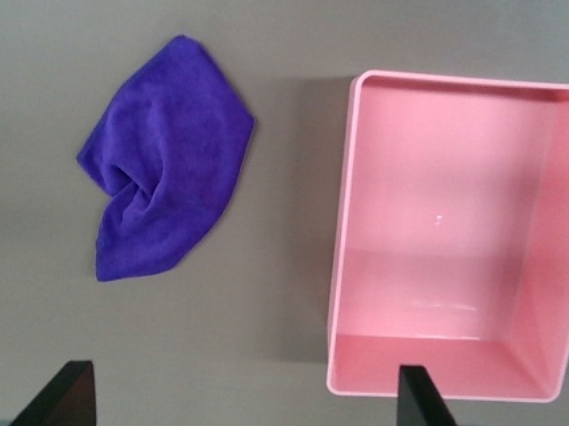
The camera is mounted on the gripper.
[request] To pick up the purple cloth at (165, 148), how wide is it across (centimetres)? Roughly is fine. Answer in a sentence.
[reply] The span of the purple cloth at (165, 148) from edge to edge is 16 cm.
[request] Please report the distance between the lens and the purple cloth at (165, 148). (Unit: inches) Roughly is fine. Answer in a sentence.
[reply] The range from the camera to the purple cloth at (165, 148) is 21 in.
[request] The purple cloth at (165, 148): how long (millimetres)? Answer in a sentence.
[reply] At its longest, the purple cloth at (165, 148) measures roughly 257 mm.
